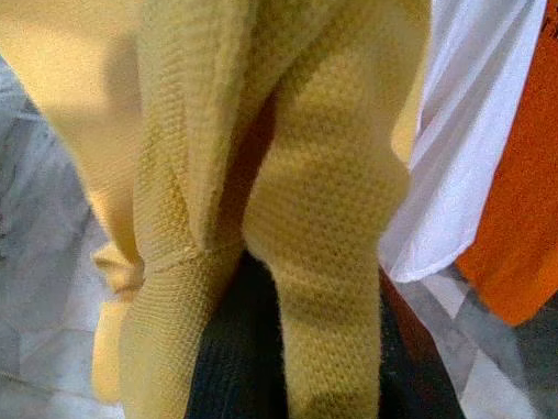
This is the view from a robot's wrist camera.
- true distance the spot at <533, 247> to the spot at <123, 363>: 700 millimetres.
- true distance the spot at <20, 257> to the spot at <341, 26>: 1097 millimetres.
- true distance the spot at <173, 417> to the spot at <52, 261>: 1015 millimetres.
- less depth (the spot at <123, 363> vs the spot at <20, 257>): The spot at <123, 363>.
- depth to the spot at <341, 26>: 55 millimetres.
